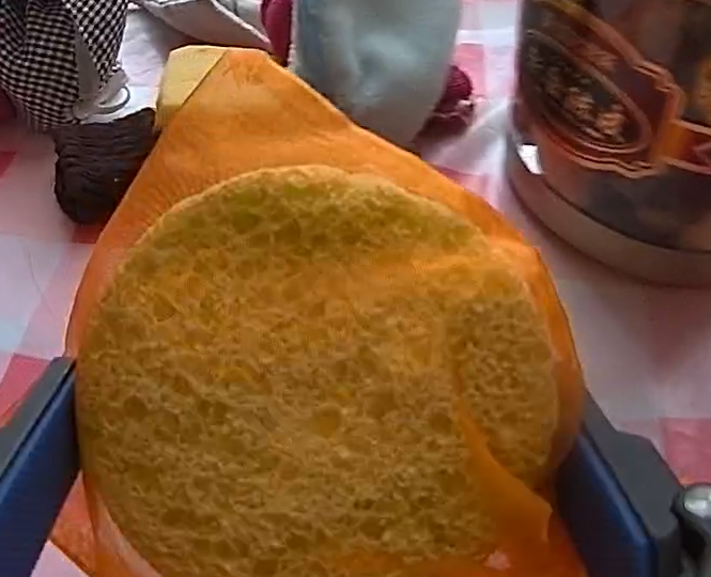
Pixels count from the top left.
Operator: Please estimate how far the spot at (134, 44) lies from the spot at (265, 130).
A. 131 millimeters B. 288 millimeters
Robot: B
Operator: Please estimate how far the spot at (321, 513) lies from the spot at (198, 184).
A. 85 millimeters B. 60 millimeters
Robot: B
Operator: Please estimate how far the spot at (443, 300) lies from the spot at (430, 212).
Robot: 15 millimeters
